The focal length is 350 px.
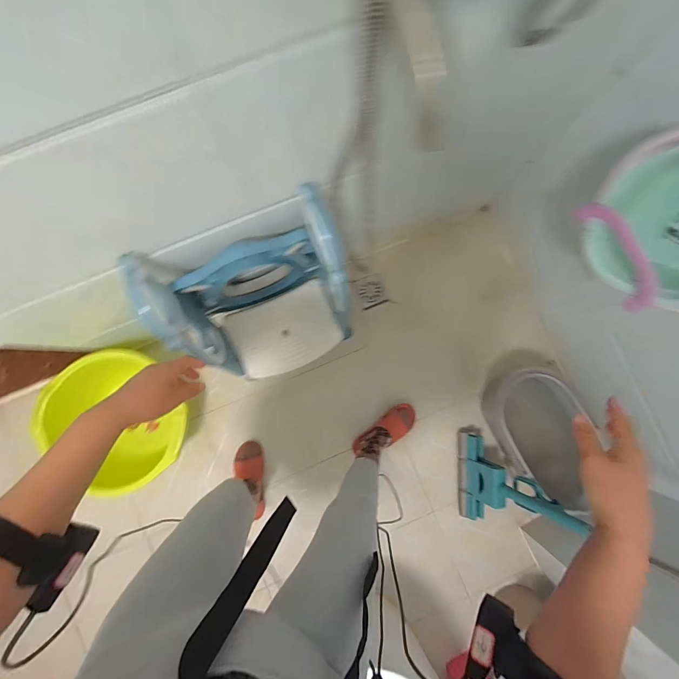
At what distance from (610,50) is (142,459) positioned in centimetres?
154.2

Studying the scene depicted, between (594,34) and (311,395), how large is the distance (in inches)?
44.15

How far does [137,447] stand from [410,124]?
1294 millimetres

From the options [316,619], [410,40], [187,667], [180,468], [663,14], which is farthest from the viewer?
[180,468]

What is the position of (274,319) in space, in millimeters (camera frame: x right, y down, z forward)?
(-180, -56, 964)

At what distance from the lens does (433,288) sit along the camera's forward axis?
3.685ft

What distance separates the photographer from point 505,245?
100.7 centimetres

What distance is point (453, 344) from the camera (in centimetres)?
110.1

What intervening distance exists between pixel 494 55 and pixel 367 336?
2.700 feet

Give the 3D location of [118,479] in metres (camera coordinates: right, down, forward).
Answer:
(-0.654, 0.414, 1.027)

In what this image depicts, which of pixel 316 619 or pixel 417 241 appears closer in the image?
pixel 316 619

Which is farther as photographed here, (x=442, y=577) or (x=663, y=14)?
(x=442, y=577)

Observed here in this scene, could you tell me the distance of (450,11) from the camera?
87.1 centimetres

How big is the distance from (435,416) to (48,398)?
3.672ft

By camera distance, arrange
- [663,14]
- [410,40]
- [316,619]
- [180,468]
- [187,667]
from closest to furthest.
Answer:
1. [187,667]
2. [316,619]
3. [663,14]
4. [410,40]
5. [180,468]

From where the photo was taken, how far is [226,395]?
44.38 inches

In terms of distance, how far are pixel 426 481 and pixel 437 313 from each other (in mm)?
549

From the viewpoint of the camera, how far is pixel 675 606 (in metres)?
0.808

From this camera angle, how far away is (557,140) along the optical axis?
0.848 meters

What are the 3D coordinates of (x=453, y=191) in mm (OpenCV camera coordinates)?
(349, -453, 1063)

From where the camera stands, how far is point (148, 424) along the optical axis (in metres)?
1.109

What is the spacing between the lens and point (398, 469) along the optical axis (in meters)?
1.122

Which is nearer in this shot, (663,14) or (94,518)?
(663,14)
